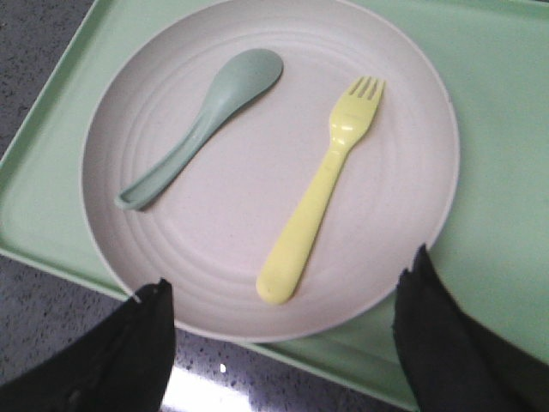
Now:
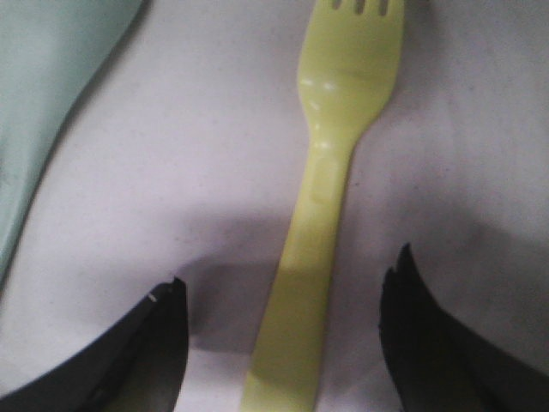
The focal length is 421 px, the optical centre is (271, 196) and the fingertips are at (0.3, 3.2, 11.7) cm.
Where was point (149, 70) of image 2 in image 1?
[268, 108]
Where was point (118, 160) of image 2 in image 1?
[243, 140]
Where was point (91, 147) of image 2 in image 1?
[233, 133]
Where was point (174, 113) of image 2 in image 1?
[273, 126]
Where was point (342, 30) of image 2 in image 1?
[350, 103]
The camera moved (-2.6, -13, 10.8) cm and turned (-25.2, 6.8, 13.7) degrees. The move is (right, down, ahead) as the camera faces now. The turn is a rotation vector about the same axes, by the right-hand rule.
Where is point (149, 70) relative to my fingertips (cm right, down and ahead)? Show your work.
Match in image 1: (268, 108)
Lens distortion: small
Without the rotation = (268, 108) rotated by (25.2, -6.8, -13.7) degrees = (159, -111)
Shift in y = -111 − 70 = -181 px
Pixels from centre = -111 − 196 = -307 px
Depth = (focal length × move down − pixels from centre × move ahead) / shift = (421 × (-13) − (-307) × 10.8) / (-181) = (-5473 − (-3315.6)) / (-181) = -2157.4 / (-181) = 11.9 cm
Right of the camera = (x − centre x) × depth / focal length = (149 − 271) × 11.9 / 421 = -3.4 cm
Down from the camera = (y − centre y) × depth / focal length = (70 − 196) × 11.9 / 421 = -3.6 cm
From the fingertips = (right, down, depth) − fingertips = (-3.4, -3.6, 11.9) − (0.3, 3.2, 11.7) = (-3.7, -6.8, 0.2) cm
If I closed now, would that point be between the fingertips? no
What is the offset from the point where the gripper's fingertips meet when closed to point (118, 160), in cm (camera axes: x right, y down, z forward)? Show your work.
Match in image 1: (243, 140)
Lens distortion: small
Without the rotation = (243, 140) rotated by (25.2, -6.8, -13.7) degrees = (142, -59)
Shift in y = -59 − 160 = -219 px
Pixels from centre = -59 − 196 = -255 px
Depth = (focal length × move down − pixels from centre × move ahead) / shift = (421 × (-13) − (-255) × 10.8) / (-219) = (-5473 − (-2754)) / (-219) = -2719 / (-219) = 12.4 cm
Right of the camera = (x − centre x) × depth / focal length = (118 − 271) × 12.4 / 421 = -4.5 cm
Down from the camera = (y − centre y) × depth / focal length = (160 − 196) × 12.4 / 421 = -1.1 cm
From the fingertips = (right, down, depth) − fingertips = (-4.5, -1.1, 12.4) − (0.3, 3.2, 11.7) = (-4.8, -4.3, 0.7) cm
If I closed now, would that point be between the fingertips? no
